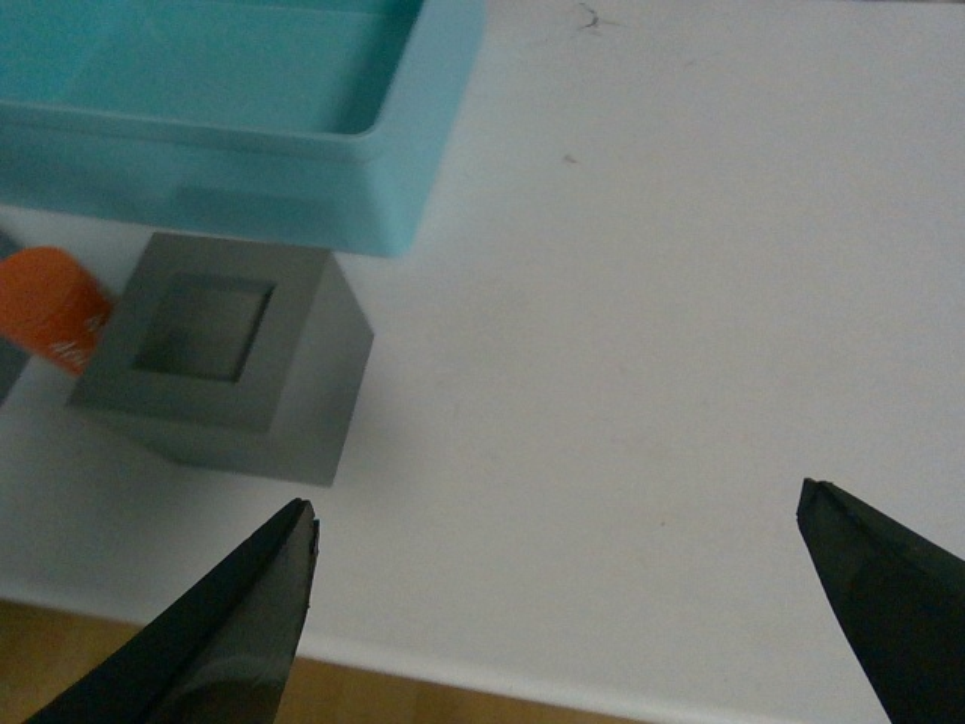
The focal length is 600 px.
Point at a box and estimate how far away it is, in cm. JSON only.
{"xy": [226, 365], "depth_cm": 25.9}
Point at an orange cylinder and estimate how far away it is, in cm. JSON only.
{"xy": [55, 308], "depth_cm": 27.0}
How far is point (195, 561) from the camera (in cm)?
29.9
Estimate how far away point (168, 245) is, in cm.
28.0
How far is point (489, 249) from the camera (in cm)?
36.9
